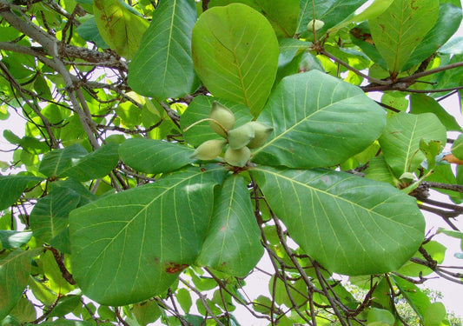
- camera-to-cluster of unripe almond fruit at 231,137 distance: 0.752 metres
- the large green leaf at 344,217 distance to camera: 0.737 metres
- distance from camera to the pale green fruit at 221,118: 0.760 metres
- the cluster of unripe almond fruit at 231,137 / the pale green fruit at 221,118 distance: 0.029 metres
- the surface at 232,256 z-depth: 0.732 metres
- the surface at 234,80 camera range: 0.820 metres
